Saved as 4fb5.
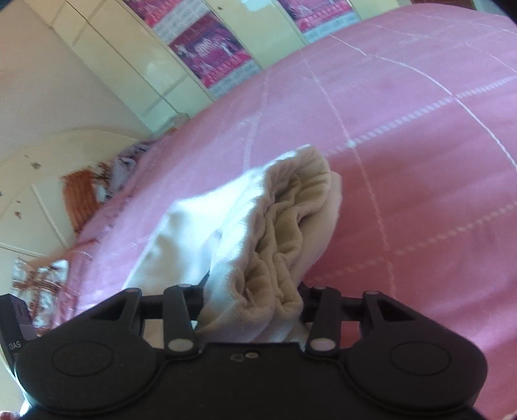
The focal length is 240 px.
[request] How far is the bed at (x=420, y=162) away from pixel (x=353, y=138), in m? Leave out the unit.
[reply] 0.092
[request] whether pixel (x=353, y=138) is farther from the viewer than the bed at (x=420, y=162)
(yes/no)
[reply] Yes.
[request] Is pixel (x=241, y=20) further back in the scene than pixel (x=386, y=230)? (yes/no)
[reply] Yes.
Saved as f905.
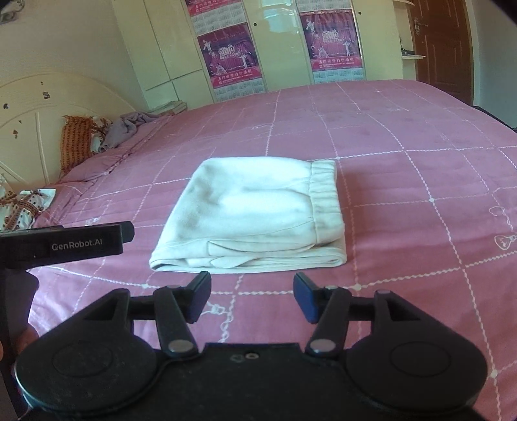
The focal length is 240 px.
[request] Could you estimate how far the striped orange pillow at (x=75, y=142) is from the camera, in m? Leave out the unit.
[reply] 0.927
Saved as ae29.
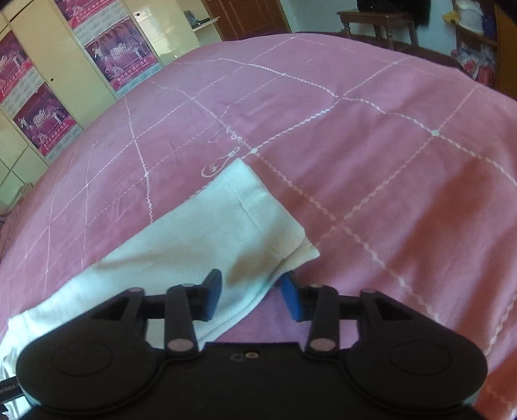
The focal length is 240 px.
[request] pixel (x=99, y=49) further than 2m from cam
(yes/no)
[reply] No.
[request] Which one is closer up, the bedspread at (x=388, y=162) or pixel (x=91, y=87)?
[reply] bedspread at (x=388, y=162)
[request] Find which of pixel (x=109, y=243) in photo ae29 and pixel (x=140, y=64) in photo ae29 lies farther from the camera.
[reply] pixel (x=140, y=64) in photo ae29
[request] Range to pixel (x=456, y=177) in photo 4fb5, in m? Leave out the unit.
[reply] 0.148
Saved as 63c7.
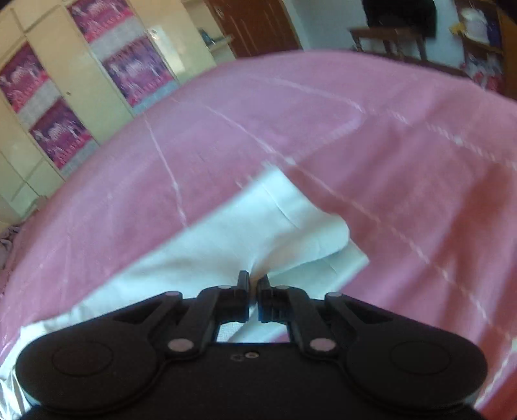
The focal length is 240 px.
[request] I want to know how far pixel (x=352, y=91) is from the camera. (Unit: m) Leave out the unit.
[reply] 0.325
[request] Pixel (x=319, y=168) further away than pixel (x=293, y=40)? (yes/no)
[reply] No.
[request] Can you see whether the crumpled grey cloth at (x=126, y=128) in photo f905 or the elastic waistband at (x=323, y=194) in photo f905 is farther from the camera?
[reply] crumpled grey cloth
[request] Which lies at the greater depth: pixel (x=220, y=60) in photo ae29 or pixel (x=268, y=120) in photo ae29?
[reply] pixel (x=220, y=60) in photo ae29
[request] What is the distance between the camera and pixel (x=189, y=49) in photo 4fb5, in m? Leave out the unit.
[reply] 1.260
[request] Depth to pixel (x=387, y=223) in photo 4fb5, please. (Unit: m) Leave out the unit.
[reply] 0.174
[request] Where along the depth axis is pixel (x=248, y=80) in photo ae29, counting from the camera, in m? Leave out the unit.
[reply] 0.372
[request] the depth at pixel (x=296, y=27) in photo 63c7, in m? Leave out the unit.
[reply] 2.012
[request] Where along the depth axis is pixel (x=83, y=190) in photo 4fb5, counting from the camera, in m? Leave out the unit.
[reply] 0.988
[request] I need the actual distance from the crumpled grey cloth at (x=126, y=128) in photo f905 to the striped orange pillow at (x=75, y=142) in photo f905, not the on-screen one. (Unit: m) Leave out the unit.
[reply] 0.295
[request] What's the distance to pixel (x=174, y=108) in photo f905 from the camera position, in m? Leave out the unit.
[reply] 1.571
